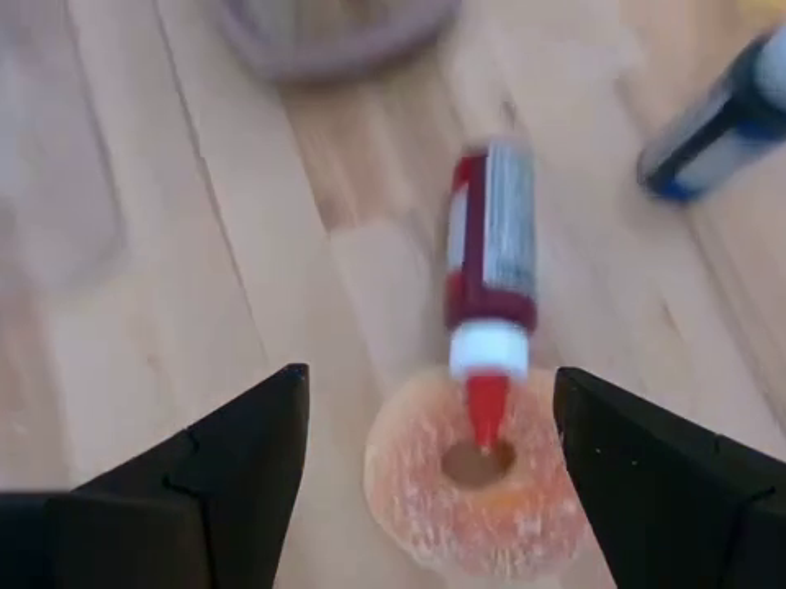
The lateral and vertical move bringing the gripper in line with the blue-capped bottle at (752, 98) is 0.112 m to the right and 0.056 m up.
Relative to the end effector, the donut at (480, 468) falls on the right.
Along the gripper's pointing direction, the donut at (480, 468) lies ahead of the fingertips by 0.067 m.
The TCP, moving up or down in the tool frame to center on the donut at (480, 468), needs to go 0.074 m down.
Projected onto the approach axis, the distance from the fingertips to the blue-capped bottle at (752, 98) comes to 0.092 m.
